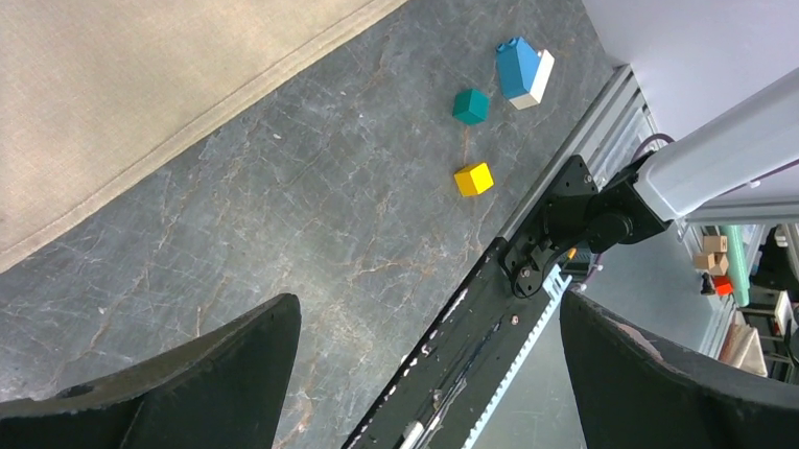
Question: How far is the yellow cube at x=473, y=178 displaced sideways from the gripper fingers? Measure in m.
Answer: 0.044 meters to the right

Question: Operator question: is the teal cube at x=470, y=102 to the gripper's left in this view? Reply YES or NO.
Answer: NO

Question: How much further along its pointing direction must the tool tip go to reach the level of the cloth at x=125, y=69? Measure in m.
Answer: 0.194 meters

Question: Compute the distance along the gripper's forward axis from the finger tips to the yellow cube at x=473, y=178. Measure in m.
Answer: 0.256 meters

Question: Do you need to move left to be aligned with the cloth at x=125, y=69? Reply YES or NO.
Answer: YES

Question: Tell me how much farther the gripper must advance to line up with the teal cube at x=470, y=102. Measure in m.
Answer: 0.312 meters

